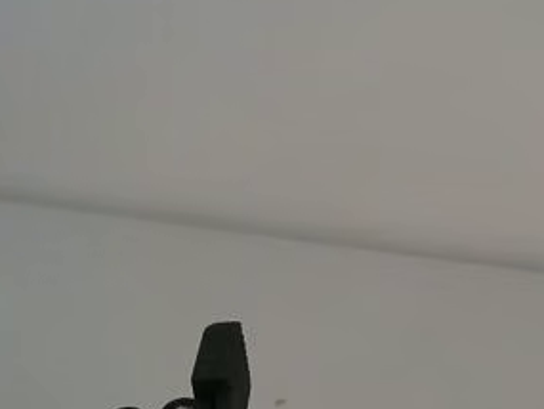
Operator: distance from the surface at (33, 226) to the surface at (304, 73)?
A: 325 mm B: 210 mm
Robot: B: 210 mm
Operator: Check which of the surface at (33, 226) and the surface at (35, 394) is farther from the camera.
A: the surface at (33, 226) B: the surface at (35, 394)
Robot: A: the surface at (33, 226)
Operator: Estimate the distance from the camera to the surface at (487, 125).
A: 437 mm B: 930 mm
Robot: A: 437 mm
Operator: Depth estimate for the surface at (501, 279), please.
A: 52 mm B: 453 mm C: 107 mm D: 220 mm
Robot: B: 453 mm
Operator: What's the camera depth reading for the surface at (222, 186)?
A: 514 mm B: 3017 mm C: 927 mm D: 1673 mm
Robot: A: 514 mm
Operator: Depth to the surface at (304, 73), please.
A: 457 mm B: 687 mm
Robot: A: 457 mm
Operator: Give the 3D distance separating the surface at (487, 125) and the surface at (418, 232).
A: 35 mm B: 55 mm C: 22 mm D: 87 mm
Robot: D: 87 mm
Operator: Say the depth of the surface at (418, 232).
A: 485 mm B: 234 mm
Robot: A: 485 mm
